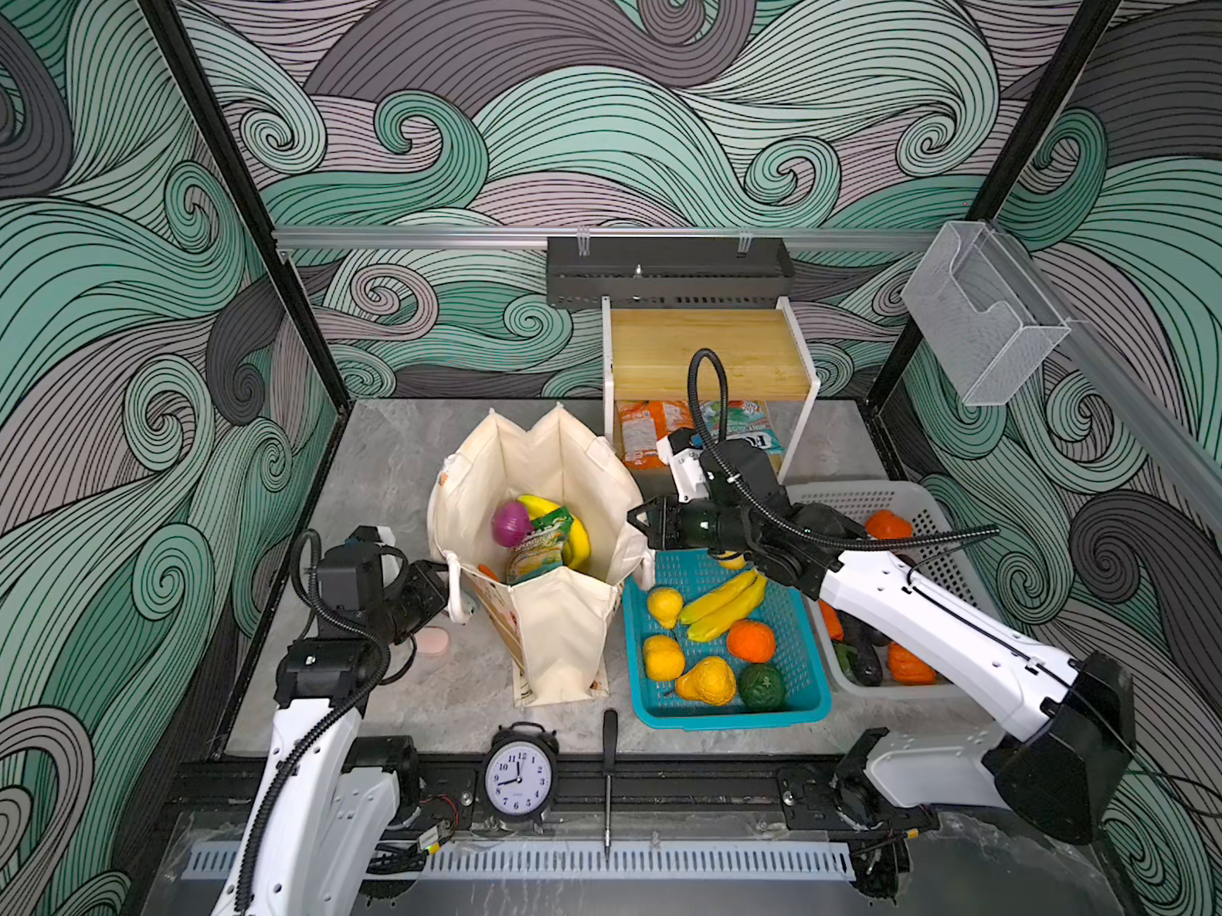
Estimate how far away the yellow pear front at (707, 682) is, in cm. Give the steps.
True size ≈ 8.6 cm
Edge pixels: (677, 682), (737, 682)
Apparent size = 737 - 677 = 60 px
Focal length ≈ 560 px
Depth = focal length · true size / apparent size = 560 · 8.6 / 60 = 80.3 cm
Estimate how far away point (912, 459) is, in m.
1.16
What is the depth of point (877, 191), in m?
0.92
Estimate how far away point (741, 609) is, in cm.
89.9
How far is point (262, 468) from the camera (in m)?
0.99
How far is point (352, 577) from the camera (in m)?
0.57
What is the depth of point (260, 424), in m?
0.98
